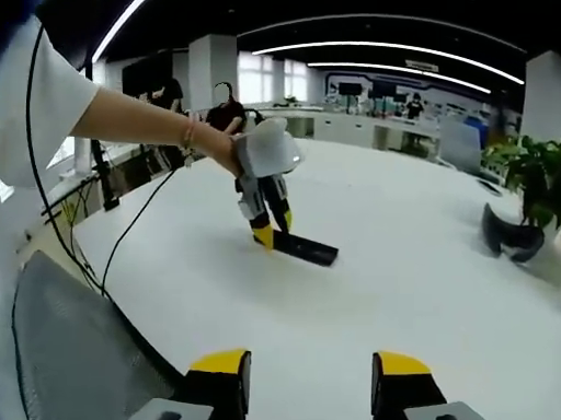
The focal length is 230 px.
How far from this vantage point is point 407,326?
0.757 feet

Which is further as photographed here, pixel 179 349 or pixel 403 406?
pixel 179 349

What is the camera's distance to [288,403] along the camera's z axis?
0.167 meters

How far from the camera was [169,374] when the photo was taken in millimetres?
195

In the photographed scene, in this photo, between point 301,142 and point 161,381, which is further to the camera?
point 301,142

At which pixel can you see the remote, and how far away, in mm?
[306, 249], 374 mm

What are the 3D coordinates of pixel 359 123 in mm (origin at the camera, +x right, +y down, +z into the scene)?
(853, -1002, 2365)

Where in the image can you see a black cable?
[123,235]

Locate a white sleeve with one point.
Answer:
(19, 115)

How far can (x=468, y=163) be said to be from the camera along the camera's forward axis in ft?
4.243

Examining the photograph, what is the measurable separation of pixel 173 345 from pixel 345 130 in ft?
8.634

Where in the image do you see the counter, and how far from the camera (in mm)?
[416, 290], 282 mm

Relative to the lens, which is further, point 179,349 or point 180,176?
point 180,176

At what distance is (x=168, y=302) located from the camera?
29.0 centimetres

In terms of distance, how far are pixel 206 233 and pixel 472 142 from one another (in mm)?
1944

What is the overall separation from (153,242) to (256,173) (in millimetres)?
288

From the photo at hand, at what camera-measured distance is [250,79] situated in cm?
438.0

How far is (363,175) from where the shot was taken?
2.350 feet

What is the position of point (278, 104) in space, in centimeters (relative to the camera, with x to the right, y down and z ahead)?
(-9.2, -241.2, 488.9)

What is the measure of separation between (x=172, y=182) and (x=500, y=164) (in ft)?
9.402

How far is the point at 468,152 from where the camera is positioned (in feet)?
4.284
